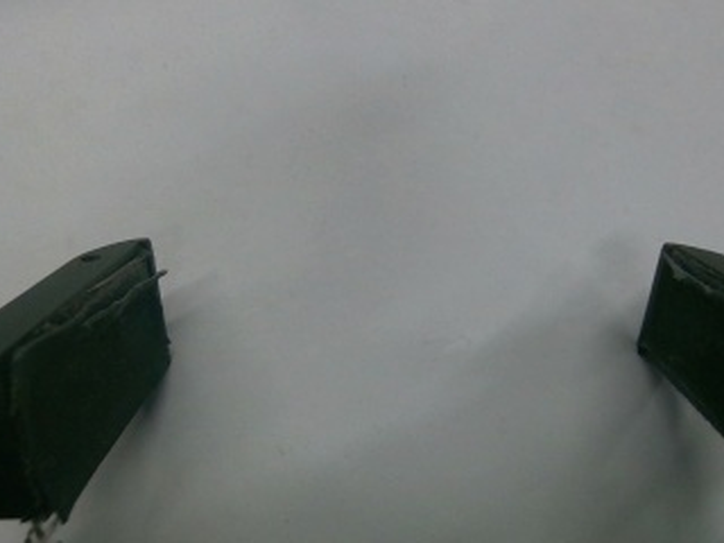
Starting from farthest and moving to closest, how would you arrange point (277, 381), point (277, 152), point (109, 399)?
point (277, 152)
point (277, 381)
point (109, 399)

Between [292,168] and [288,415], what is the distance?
0.05 m

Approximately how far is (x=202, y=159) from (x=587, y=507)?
0.10 meters

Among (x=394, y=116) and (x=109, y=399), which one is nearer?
(x=109, y=399)

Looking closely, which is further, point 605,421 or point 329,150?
point 329,150

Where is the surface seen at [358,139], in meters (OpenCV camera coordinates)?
(-0.001, -0.031, 0.113)

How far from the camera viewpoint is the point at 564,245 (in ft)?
0.34

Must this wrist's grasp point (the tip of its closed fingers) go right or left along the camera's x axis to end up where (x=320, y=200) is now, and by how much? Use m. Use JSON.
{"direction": "left", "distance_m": 0.021}

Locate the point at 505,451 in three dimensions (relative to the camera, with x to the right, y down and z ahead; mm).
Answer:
(26, 32, 87)

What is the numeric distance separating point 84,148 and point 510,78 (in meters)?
0.10

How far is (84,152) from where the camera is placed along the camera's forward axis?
111 millimetres

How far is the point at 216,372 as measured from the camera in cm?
9.2

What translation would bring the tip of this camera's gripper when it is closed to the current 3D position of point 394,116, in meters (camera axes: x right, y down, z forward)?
(-0.004, -0.043, 0.004)

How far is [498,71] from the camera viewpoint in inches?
4.85

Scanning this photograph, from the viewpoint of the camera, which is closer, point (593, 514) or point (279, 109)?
point (593, 514)

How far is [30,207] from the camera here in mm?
105

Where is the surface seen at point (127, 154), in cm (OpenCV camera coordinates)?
(-5.2, -2.6, 11.0)

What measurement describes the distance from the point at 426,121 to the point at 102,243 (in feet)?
0.25

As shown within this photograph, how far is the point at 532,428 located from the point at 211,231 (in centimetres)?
7.4

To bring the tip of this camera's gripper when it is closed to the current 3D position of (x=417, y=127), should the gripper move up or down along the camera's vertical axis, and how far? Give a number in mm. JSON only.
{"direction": "up", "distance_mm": 40}

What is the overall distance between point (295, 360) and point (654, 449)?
6.8 cm

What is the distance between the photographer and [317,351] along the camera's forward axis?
0.09 m

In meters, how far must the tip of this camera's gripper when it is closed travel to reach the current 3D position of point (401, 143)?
0.04

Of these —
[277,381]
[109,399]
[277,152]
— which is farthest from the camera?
[277,152]

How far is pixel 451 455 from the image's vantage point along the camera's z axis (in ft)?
0.28

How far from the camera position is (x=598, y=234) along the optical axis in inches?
4.13

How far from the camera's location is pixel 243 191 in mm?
107
